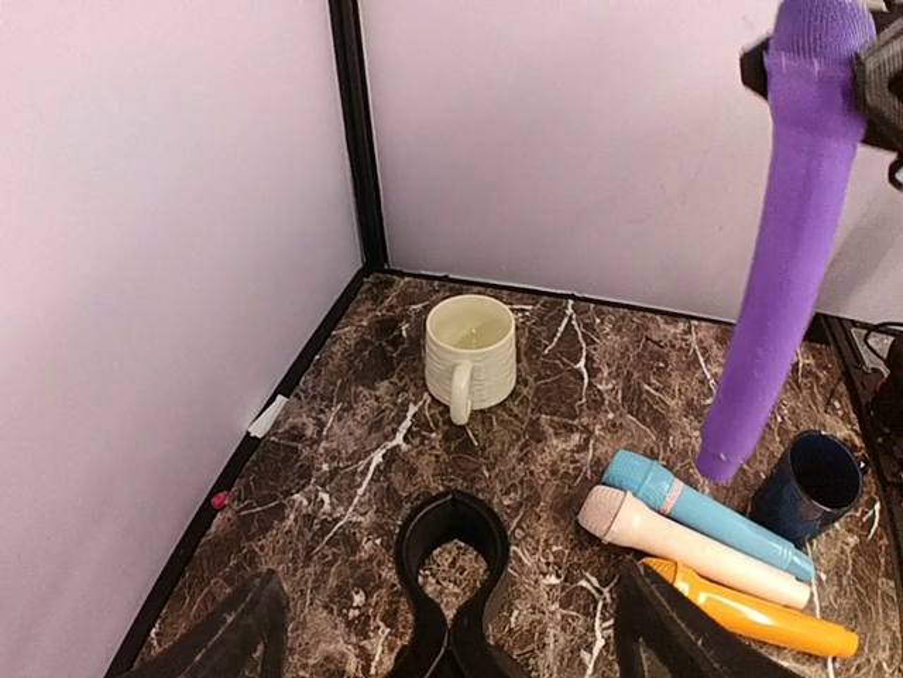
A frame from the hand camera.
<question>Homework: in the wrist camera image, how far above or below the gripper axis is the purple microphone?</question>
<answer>Up by 97 mm.</answer>
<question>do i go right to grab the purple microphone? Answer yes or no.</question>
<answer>Yes.</answer>
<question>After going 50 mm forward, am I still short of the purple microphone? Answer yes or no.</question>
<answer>Yes.</answer>
